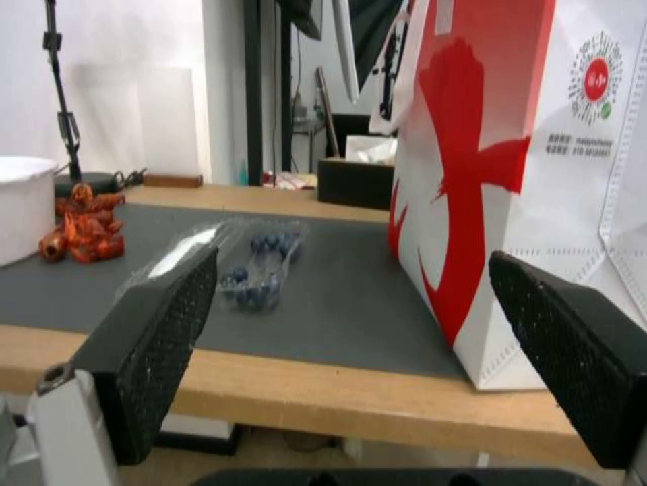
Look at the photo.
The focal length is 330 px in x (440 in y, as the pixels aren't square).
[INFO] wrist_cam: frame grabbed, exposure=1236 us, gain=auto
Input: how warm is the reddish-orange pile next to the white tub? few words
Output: Can't tell from a photo.
Input: Depth of the surface at (568, 339) from the viewer in inches? Roughly is fine.
Output: about 3 inches
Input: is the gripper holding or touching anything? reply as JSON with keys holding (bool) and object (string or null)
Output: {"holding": false, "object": null}
Input: Tell me how far it is between the bag at (511, 168) and the container at (257, 270). Use inches. Roughly is fine.
Output: about 13 inches
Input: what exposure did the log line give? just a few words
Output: 1236 us
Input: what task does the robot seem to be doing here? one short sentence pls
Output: It looks like it's handling food items and packaging on a table, possibly packing a takeout order.
